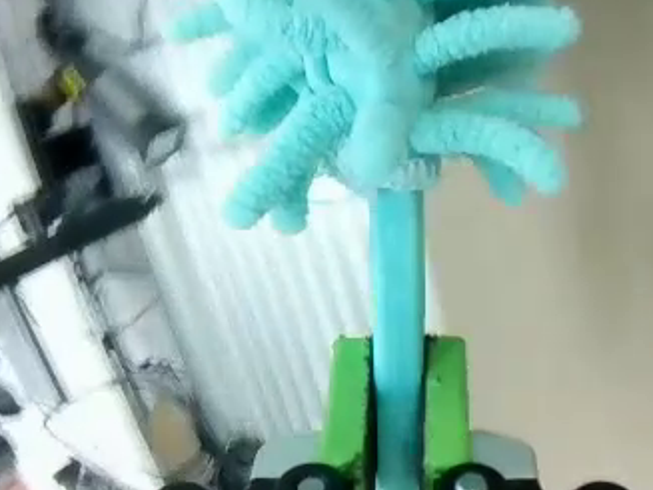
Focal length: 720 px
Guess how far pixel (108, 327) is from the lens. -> Close to 77.3 centimeters.
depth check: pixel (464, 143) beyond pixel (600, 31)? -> no
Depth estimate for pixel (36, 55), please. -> 73.2 centimeters, roughly.
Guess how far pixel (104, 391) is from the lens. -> Its depth is about 79.8 centimeters.
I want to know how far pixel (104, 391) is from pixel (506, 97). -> Around 76.8 centimeters, point to point.
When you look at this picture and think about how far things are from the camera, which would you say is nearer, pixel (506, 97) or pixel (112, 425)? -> Closer: pixel (506, 97)
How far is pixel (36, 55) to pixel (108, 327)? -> They're about 30.9 centimeters apart.
